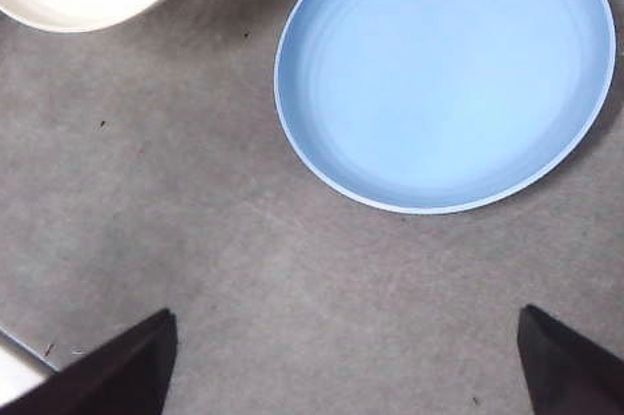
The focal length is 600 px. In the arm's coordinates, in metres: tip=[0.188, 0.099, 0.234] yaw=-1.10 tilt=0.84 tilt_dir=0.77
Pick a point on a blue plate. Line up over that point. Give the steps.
Blue plate: pixel (445, 65)
Where the gripper would land: (472, 402)
Error right in the image ~ 0.001 m
Error up in the image ~ 0.194 m
Image right, in the arm's axes = (cos(yaw), sin(yaw)) = (cos(-1.10), sin(-1.10)) = (0.454, -0.891)
Image up, in the arm's axes = (-sin(yaw), cos(yaw)) = (0.891, 0.454)
Move = error right * image right + error up * image up = 0.001 * (0.454, -0.891) + 0.194 * (0.891, 0.454) = (0.173, 0.087) m
Goal = tip + move = (0.188, 0.099) + (0.173, 0.087) = (0.361, 0.186) m
Distance to move = sqrt(0.173**2 + 0.087**2) = 0.194 m
Lined up to begin with (within 0.02 m)? 0.194 >= 0.02, so no
